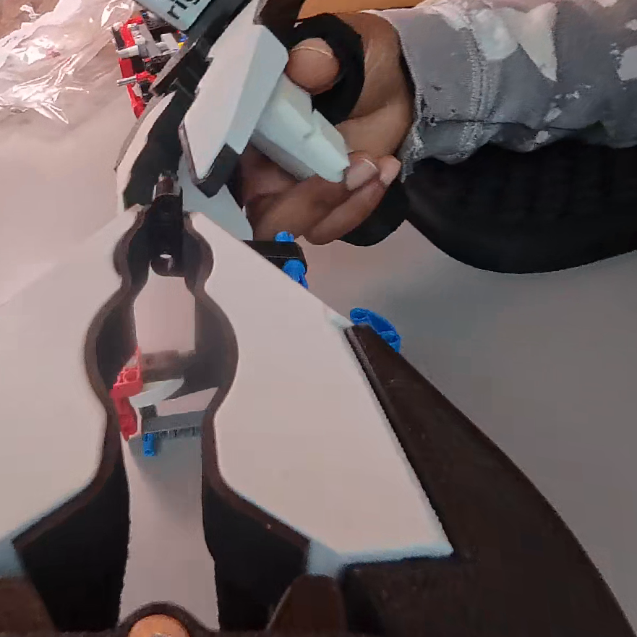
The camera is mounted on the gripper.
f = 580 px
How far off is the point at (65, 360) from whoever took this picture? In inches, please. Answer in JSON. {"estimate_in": 3.3}
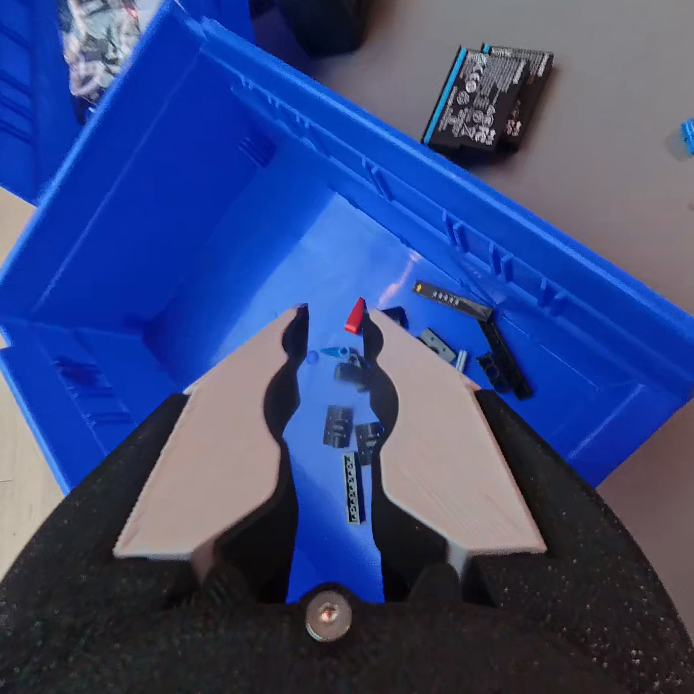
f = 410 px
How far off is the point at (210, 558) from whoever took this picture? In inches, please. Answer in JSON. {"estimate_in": 2.4}
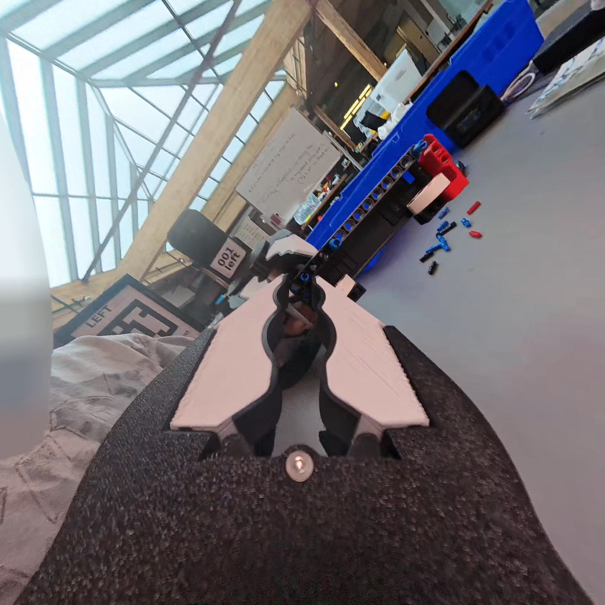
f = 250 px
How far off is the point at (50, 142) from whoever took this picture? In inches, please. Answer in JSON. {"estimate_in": 192.9}
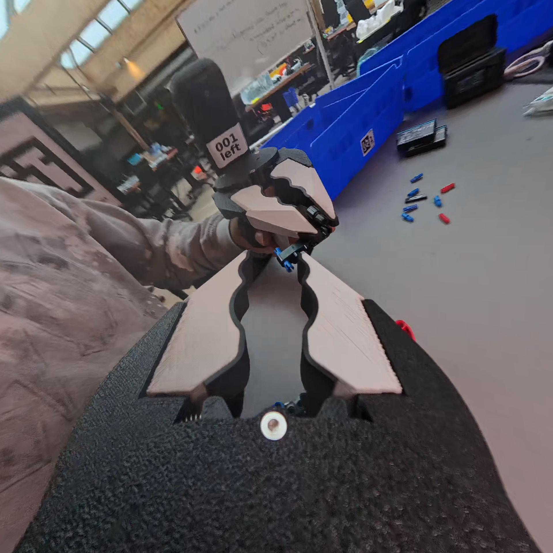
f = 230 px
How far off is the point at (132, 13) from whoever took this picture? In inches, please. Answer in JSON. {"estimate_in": 186.4}
